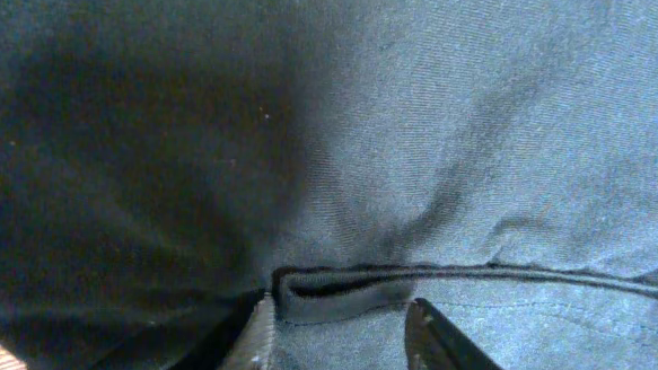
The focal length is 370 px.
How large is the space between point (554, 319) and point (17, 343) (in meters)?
0.140

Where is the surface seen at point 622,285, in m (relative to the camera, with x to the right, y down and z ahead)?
(0.089, 0.031, 0.107)

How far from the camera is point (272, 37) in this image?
0.248ft

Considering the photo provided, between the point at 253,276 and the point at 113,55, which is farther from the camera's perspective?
the point at 253,276

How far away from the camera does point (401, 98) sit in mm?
84

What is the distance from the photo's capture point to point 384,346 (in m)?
0.107

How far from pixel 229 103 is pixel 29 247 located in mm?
53

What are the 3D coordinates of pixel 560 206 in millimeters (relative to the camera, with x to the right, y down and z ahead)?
(64, 6, 98)

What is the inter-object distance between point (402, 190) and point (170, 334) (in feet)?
0.221

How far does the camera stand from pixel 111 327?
0.089m

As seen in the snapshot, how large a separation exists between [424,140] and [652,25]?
0.219 feet

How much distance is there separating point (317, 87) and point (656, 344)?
0.135m

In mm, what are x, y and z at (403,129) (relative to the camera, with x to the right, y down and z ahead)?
(18, -13, 86)

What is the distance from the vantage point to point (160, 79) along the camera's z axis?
0.245 feet

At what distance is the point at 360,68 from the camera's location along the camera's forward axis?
81mm

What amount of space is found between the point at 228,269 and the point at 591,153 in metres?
0.098

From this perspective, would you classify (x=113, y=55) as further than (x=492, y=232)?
No

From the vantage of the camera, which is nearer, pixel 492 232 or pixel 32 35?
pixel 32 35

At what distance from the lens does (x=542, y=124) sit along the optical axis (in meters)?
0.090

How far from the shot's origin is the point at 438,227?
0.311ft

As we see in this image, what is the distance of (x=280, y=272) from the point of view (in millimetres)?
93
